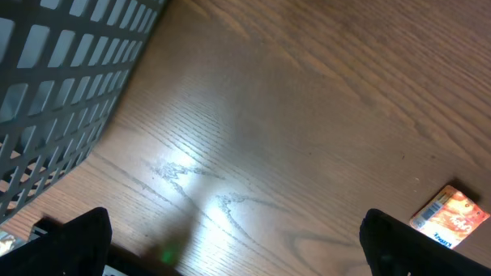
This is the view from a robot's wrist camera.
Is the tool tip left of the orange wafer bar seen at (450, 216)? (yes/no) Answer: yes
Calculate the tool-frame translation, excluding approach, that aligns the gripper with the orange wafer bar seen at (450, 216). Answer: right: 28.7 centimeters and down: 18.0 centimeters
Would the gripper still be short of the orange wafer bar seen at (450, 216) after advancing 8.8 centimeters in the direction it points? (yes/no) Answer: yes
